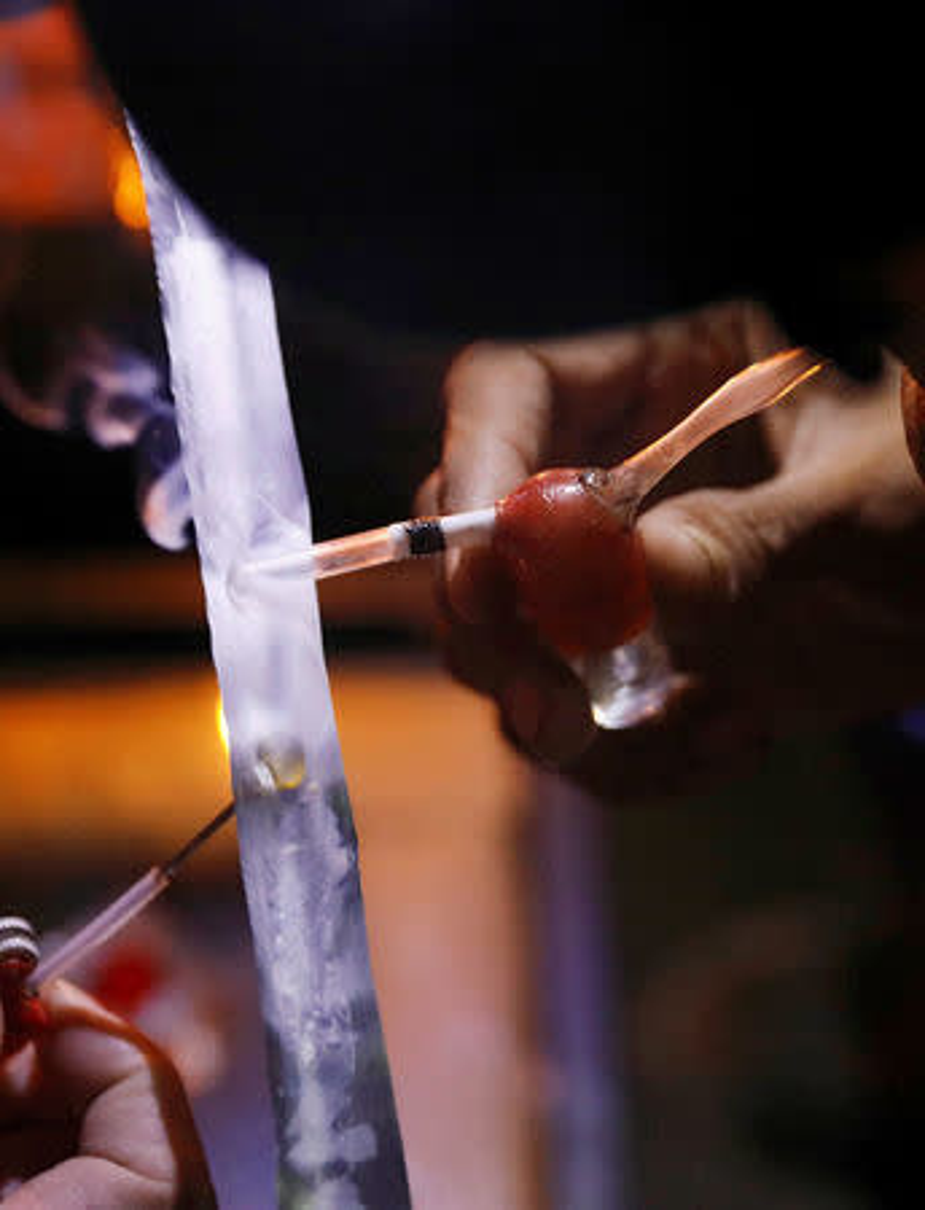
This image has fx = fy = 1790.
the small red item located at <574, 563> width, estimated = 0.028 meters
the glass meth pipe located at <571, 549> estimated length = 0.135 meters
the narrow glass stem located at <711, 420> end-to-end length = 0.055 meters
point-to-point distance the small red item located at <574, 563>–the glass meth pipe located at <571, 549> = 0.003 meters
